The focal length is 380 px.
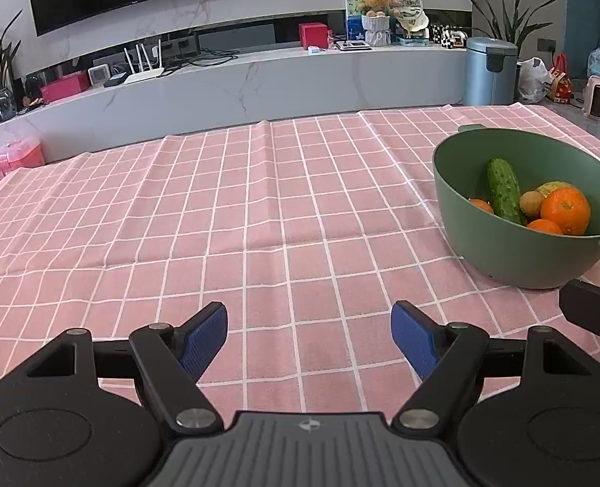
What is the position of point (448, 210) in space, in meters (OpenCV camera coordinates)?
(0.120, -0.026, 0.292)

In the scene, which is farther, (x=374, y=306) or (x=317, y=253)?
(x=317, y=253)

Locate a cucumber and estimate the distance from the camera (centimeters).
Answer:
[505,190], 32.8 centimeters

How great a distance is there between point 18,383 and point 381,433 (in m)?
0.07

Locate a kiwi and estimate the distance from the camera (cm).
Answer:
[531, 202], 29.0 cm

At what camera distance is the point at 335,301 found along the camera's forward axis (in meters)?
0.31

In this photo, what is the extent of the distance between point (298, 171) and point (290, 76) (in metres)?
1.34

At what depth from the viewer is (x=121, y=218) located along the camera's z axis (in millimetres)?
438

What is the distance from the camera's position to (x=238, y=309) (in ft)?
1.02

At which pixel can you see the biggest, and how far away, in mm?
(565,209), 252 mm

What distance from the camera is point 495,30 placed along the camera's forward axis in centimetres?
161.7

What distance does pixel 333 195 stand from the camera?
0.43 m

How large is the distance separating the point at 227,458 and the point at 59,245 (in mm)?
456

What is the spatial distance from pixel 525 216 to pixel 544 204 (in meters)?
0.03

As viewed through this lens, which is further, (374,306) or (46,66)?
(46,66)

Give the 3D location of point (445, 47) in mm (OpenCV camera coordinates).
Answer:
(745, -999, 1656)

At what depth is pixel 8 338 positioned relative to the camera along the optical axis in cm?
28.8

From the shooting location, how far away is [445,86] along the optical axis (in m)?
1.71

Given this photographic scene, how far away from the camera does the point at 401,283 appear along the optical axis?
12.43 inches

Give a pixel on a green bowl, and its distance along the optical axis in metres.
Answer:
[469, 229], 0.272 metres

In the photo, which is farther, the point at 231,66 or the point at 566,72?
the point at 566,72
